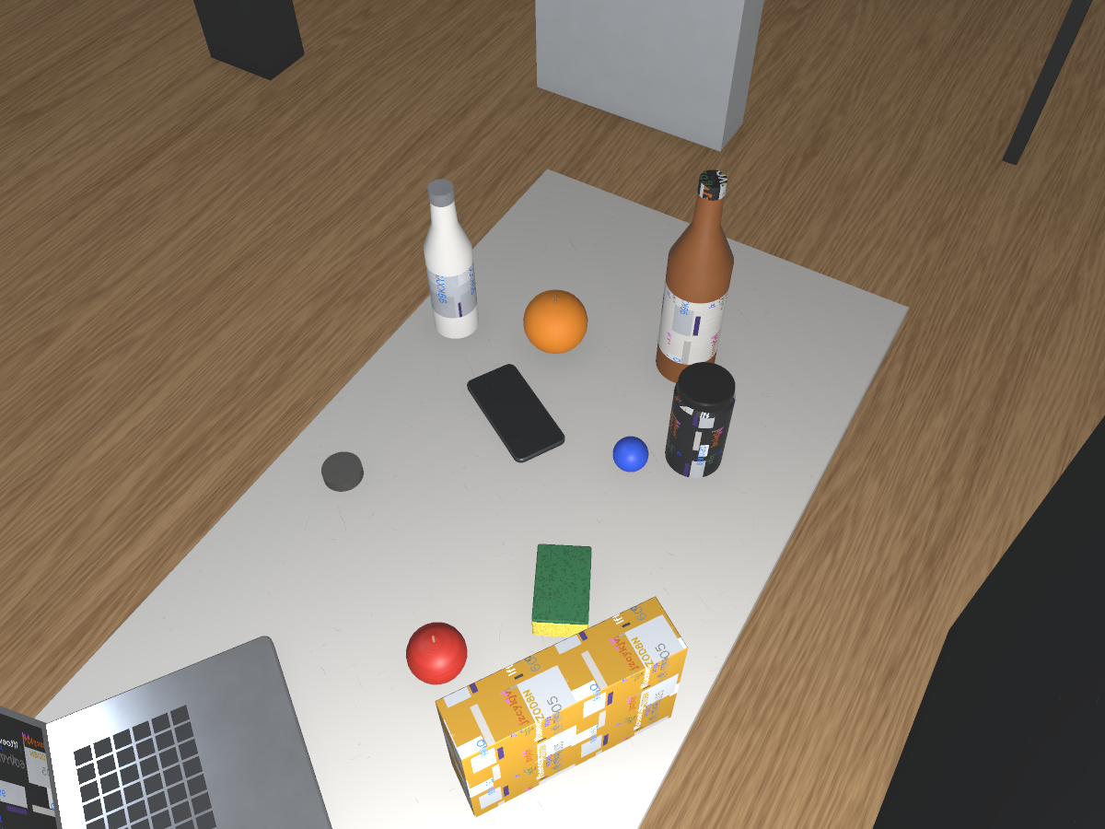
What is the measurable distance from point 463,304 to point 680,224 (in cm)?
38.0

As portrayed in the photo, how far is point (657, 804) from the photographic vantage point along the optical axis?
165.2 centimetres

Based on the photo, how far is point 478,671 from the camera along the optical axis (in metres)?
1.032

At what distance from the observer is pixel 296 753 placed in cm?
96.9

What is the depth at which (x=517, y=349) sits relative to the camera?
4.275 feet

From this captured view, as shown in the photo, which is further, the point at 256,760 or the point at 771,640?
the point at 771,640

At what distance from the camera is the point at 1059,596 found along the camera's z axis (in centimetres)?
108.2

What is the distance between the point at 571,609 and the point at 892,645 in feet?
3.355

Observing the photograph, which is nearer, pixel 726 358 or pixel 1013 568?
pixel 726 358

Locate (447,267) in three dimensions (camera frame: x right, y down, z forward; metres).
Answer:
(-0.129, -0.181, 1.211)

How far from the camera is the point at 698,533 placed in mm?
1131

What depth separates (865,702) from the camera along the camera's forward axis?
175.6 centimetres

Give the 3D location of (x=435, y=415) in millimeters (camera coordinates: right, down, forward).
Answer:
(-148, 2, 1237)

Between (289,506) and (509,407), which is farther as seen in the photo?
(509,407)

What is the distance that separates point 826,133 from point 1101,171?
72.9 centimetres

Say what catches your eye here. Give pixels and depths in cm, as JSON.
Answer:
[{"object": "ball", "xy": [630, 454], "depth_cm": 115.2}]

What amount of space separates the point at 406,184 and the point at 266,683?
1841 millimetres

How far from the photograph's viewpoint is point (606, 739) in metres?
0.953
